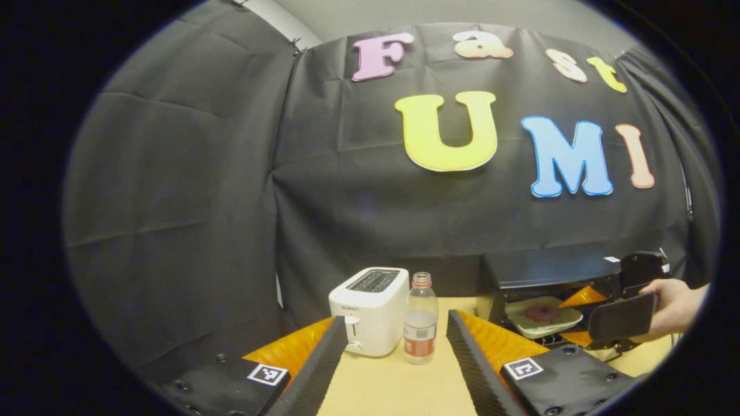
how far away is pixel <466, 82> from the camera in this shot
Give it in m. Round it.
Depth: 0.66m.
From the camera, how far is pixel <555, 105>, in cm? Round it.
Pixel <555, 105> sits about 52cm away.
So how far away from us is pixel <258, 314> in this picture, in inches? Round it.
It's about 24in away.
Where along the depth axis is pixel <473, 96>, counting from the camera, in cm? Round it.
Maybe 64cm.
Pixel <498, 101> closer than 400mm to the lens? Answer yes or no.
no
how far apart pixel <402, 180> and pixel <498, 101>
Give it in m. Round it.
~0.49m
